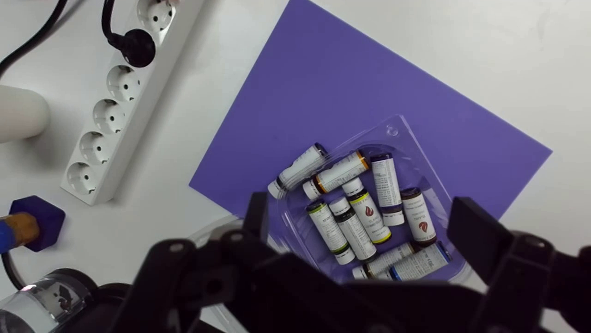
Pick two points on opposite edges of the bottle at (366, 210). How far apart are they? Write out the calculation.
Actual size ≈ 7.8 cm
Endpoints: (349, 181), (384, 241)
Apparent size = sqrt((384 - 349)^2 + (241 - 181)^2) = 69 px
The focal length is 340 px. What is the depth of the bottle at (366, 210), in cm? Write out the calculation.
Depth = focal length * actual size / apparent size = 340 * 7.8 / 69 = 38.4 cm
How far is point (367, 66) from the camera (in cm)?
37.1
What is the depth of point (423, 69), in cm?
36.5
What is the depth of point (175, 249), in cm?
10.5
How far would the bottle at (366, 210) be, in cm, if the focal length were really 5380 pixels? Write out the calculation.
Depth = focal length * actual size / apparent size = 5380 * 7.8 / 69 = 608.2 cm
